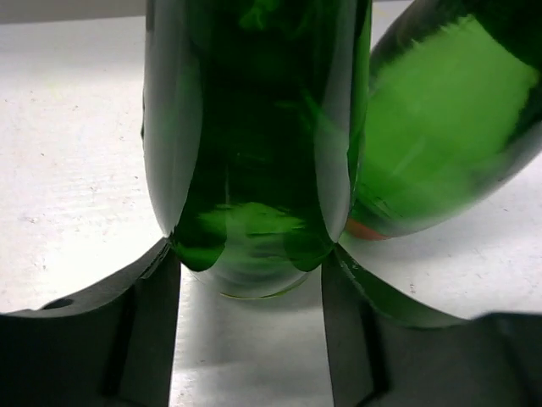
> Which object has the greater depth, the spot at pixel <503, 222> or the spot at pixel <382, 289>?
spot at pixel <503, 222>
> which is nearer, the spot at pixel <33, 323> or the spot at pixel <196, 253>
spot at pixel <33, 323>
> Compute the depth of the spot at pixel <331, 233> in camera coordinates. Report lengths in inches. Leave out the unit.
4.4
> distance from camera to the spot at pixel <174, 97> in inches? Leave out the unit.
3.0
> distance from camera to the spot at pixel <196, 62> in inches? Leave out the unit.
2.8
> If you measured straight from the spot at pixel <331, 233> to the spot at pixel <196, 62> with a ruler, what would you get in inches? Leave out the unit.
2.7
